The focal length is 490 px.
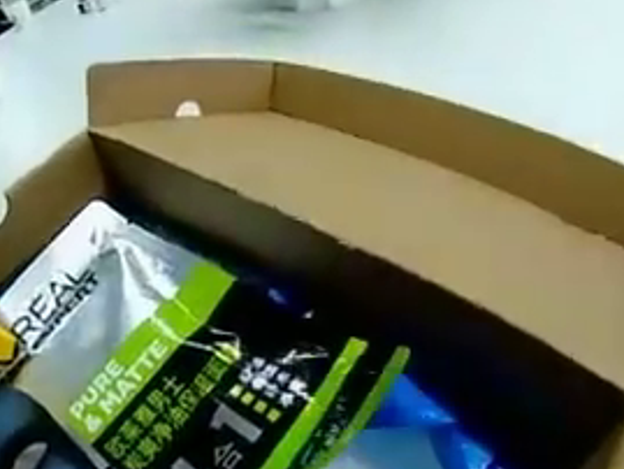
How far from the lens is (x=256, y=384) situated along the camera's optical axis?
0.14 meters

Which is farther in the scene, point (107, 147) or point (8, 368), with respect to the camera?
point (107, 147)

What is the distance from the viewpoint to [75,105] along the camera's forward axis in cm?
53.7

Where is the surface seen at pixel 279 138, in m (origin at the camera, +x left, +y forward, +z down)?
(0.018, 0.285, -0.057)

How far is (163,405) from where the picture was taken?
0.453 feet

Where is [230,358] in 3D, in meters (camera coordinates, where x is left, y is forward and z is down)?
(0.025, 0.146, 0.038)

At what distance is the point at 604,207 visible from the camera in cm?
22.5

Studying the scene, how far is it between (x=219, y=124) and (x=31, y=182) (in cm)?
12.1

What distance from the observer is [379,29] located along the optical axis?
49.9cm

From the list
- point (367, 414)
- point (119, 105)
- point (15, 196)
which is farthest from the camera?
point (119, 105)

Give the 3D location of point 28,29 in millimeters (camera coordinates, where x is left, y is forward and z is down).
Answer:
(751, 1100, -589)

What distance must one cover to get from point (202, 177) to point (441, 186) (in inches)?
4.79

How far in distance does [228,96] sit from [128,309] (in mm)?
212

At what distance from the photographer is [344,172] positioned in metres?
0.24

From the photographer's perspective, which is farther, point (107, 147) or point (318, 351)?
point (107, 147)

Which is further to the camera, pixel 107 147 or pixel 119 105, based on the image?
pixel 119 105

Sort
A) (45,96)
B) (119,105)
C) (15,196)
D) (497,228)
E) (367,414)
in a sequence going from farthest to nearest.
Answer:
(45,96), (119,105), (15,196), (497,228), (367,414)

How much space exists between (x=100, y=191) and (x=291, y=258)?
0.15 meters

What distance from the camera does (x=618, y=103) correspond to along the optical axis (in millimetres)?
334

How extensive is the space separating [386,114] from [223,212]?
14.8 cm

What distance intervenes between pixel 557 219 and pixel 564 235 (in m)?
0.03

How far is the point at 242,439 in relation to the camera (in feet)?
0.42

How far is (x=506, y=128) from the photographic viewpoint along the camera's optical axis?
254 mm
